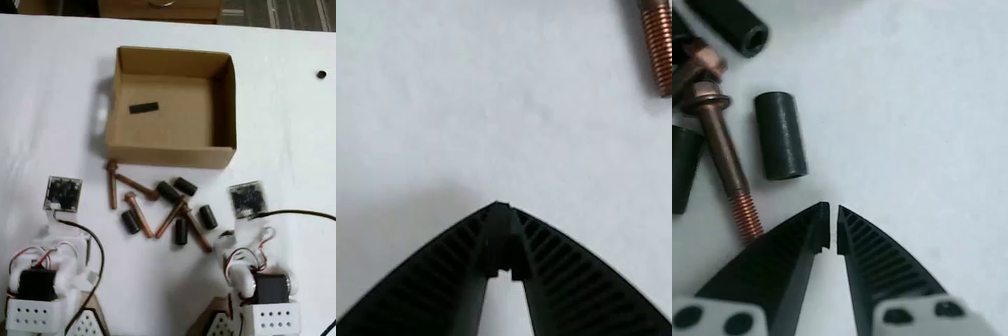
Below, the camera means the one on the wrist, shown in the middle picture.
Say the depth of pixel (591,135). About 0.147 m from the camera.
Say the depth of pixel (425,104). About 0.154 m from the camera.
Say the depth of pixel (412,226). About 0.149 m from the camera.
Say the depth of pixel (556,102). About 0.149 m from the camera.
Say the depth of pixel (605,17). About 0.152 m from the camera.
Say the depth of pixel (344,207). About 0.152 m from the camera.
